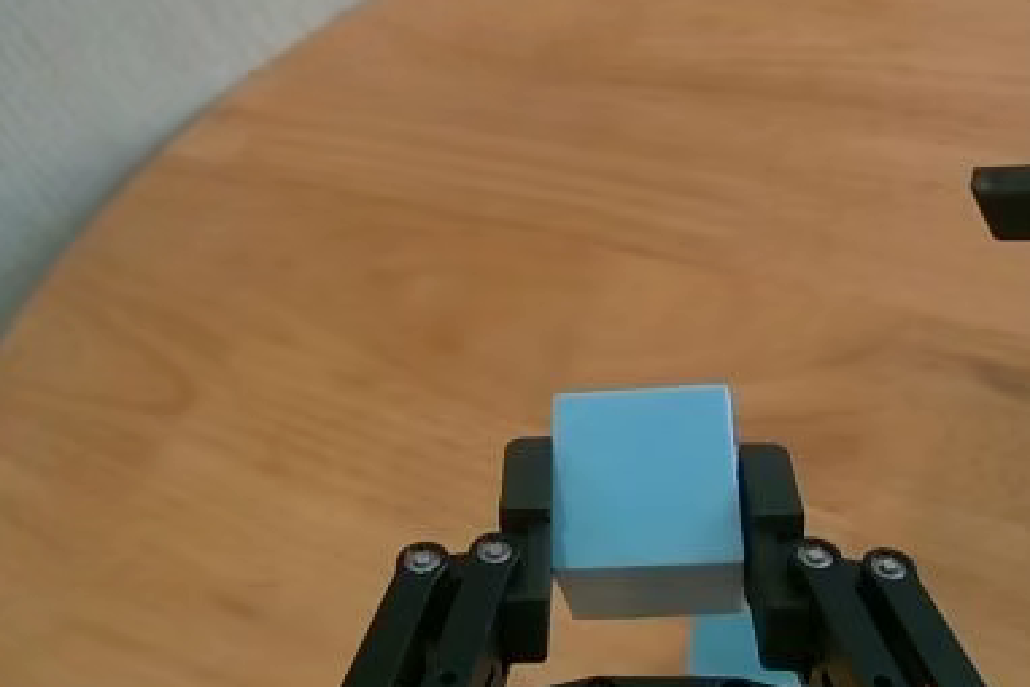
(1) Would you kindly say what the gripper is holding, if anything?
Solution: The gripper is holding a light blue block.
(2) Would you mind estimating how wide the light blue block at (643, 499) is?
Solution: ~2.8 cm
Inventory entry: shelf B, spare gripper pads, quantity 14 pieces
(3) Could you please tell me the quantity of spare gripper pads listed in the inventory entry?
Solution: 14 pieces
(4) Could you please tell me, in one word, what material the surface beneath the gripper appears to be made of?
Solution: Wood
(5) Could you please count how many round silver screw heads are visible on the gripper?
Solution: Four screw heads
